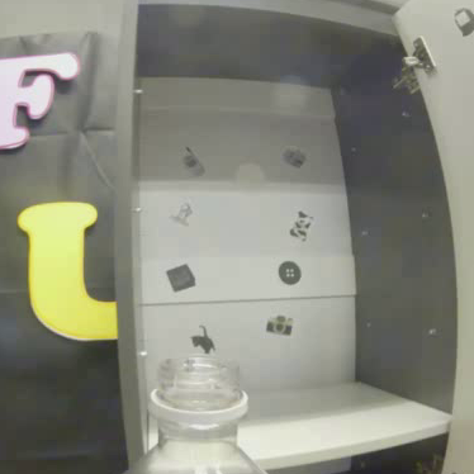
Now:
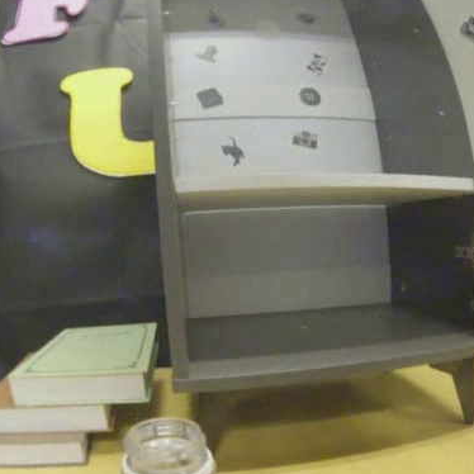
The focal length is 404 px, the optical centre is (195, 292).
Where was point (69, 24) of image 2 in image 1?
[29, 132]
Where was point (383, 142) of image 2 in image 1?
[361, 329]
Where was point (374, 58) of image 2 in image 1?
[365, 216]
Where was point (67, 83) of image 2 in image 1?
[26, 217]
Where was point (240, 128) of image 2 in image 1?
[211, 312]
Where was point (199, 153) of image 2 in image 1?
[166, 339]
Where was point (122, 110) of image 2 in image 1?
[84, 260]
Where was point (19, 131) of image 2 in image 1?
out of view
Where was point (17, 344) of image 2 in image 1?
out of view
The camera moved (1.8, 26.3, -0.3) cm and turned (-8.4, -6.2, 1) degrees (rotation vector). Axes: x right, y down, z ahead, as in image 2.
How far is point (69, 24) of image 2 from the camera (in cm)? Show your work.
Same point in image 1: (29, 132)
Lens distortion: too large to triangulate
Depth by eye ≈ 79.9 cm
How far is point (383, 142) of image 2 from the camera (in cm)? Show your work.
Same point in image 1: (361, 329)
Lens distortion: too large to triangulate
Depth by eye ≈ 62.6 cm
